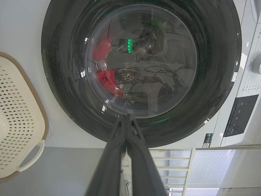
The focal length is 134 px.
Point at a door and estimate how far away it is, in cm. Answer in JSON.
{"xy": [64, 89], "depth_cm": 33.9}
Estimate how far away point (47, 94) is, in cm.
40.4
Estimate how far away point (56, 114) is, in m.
0.44
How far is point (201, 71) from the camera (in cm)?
31.6
